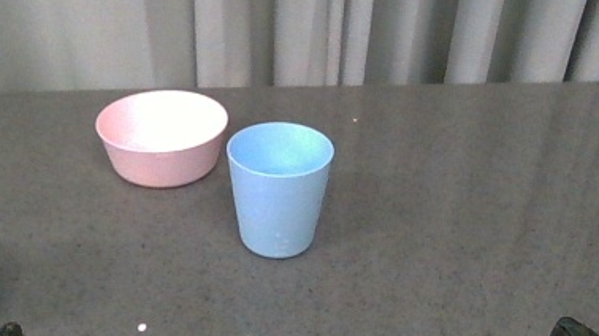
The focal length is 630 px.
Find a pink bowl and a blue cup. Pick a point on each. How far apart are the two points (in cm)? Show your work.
Pink bowl: at (160, 137), depth ≈ 62.4 cm
Blue cup: at (281, 160), depth ≈ 49.2 cm
Offset in the image plane ≈ 11.3 cm
Depth offset = 62.4 − 49.2 = 13.2 cm
Straight-line distance = √(offset in the image plane² + depth offset²) = √(11.3² + 13.2²) = 17.4 cm
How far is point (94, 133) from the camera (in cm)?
63.9
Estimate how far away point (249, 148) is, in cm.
48.1
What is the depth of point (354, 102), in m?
0.702
